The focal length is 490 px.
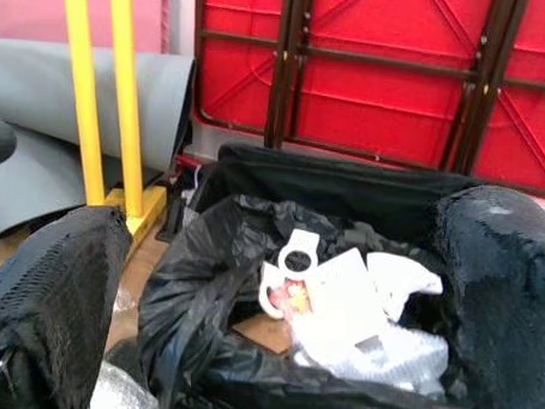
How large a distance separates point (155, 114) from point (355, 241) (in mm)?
508

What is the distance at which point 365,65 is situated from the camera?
1.042m

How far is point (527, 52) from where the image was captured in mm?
955

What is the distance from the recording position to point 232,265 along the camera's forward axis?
31.17 inches

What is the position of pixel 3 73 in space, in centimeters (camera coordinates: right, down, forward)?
(-56.5, -27.4, 96.1)

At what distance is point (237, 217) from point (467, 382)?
0.413m

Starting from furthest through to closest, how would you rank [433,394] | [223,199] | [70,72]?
[70,72], [223,199], [433,394]

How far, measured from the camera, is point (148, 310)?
2.150 ft

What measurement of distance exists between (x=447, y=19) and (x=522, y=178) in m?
0.371

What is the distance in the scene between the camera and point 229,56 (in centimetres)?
111.9

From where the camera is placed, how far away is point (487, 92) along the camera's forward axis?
3.091 ft

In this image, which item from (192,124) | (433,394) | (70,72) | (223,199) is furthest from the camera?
(192,124)

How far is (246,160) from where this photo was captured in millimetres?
880

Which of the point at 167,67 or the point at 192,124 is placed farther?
the point at 192,124

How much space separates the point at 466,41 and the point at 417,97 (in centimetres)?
14.2

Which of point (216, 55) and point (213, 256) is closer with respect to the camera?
point (213, 256)

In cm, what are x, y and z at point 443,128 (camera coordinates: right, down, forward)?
(36.0, -16.2, 106.2)

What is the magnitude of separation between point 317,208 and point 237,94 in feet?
1.360

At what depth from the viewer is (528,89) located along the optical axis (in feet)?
3.226

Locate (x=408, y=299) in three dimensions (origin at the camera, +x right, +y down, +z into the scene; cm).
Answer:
(19.4, 13.6, 73.3)

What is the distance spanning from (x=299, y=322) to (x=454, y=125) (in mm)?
567

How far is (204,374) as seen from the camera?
63.5cm
